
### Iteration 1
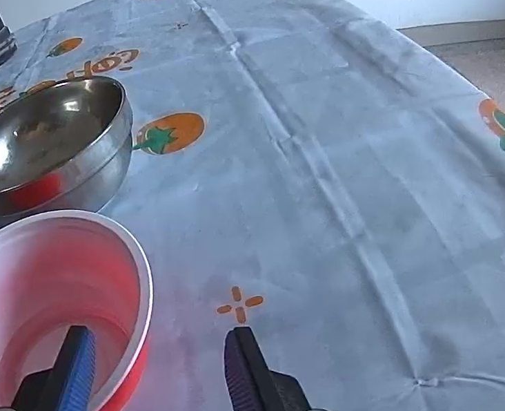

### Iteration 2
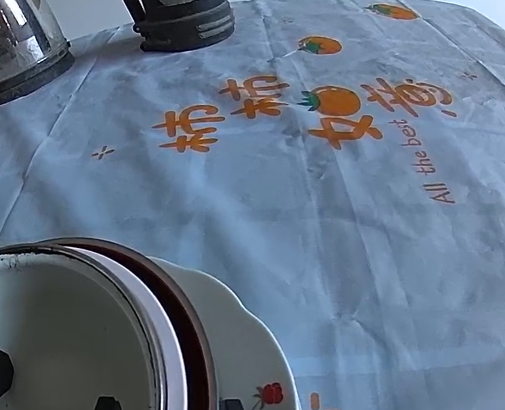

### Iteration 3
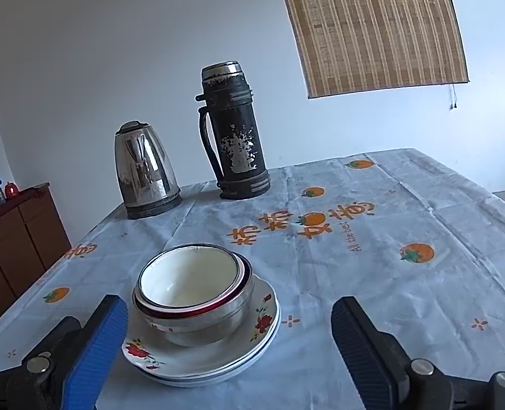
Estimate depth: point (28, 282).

approximately 192.2 cm

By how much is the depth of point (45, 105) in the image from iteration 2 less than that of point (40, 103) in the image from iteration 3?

161.4 cm

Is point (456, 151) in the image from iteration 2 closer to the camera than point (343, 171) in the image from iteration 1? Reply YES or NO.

NO

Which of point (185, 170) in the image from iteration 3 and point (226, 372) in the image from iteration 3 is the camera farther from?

point (185, 170) in the image from iteration 3

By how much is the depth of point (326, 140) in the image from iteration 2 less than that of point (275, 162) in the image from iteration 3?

178.1 cm

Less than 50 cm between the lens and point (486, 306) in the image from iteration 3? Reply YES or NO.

YES

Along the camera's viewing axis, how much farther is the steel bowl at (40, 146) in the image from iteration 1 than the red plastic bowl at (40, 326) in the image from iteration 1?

approximately 7.2 cm

